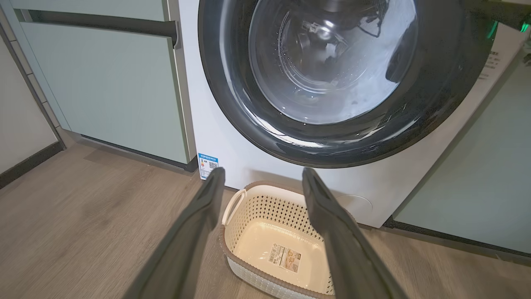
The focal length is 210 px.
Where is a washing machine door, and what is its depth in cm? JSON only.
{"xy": [435, 104], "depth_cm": 33.0}
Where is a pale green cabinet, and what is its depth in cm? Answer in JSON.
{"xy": [103, 83], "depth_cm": 55.3}
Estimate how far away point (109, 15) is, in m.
0.43
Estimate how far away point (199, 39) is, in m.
0.37
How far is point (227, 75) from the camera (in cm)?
41.6
